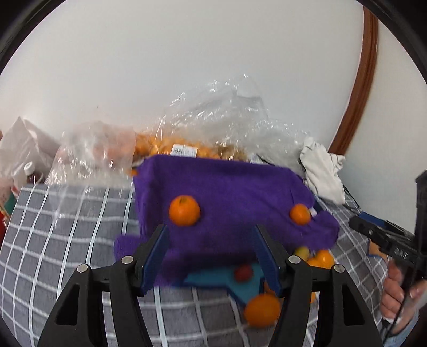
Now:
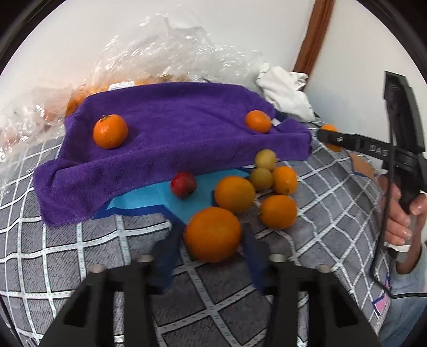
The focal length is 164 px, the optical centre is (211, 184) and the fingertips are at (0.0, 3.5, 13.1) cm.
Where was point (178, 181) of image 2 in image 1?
[240, 273]
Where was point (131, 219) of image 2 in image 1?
[202, 291]
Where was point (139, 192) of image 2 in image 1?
[210, 271]
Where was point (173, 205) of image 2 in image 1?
[233, 285]
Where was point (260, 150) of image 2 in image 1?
[298, 247]
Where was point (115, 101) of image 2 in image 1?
[181, 168]
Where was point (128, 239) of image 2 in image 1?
[201, 308]
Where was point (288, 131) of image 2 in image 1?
[321, 224]
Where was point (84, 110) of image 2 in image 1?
[154, 176]
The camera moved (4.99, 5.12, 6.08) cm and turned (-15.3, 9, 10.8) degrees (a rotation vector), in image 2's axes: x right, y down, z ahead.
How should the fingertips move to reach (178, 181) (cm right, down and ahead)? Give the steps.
Same point in image 1: (240, 273)
Lens distortion: too large to triangulate
Depth ≈ 13.6 cm
Right of the camera = (x - centre x) * depth / focal length = (178 - 211) * 13.6 / 164 = -2.7 cm
Down from the camera = (y - centre y) * depth / focal length = (181 - 184) * 13.6 / 164 = -0.2 cm
From the fingertips = (right, down, depth) - fingertips = (-2.7, -0.2, 13.6) - (0.0, 3.5, 13.1) = (-2.7, -3.7, 0.5) cm
Is that point where the fingertips would close? no
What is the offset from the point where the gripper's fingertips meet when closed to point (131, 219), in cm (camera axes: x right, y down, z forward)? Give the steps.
Same point in image 1: (202, 291)
Lens distortion: too large to triangulate
Depth ≈ 12.3 cm
Right of the camera ≈ -6.7 cm
Down from the camera ≈ 2.9 cm
From the fingertips = (right, down, depth) - fingertips = (-6.7, 2.9, 12.3) - (0.0, 3.5, 13.1) = (-6.7, -0.6, -0.8) cm
Is that point where the fingertips would close? no
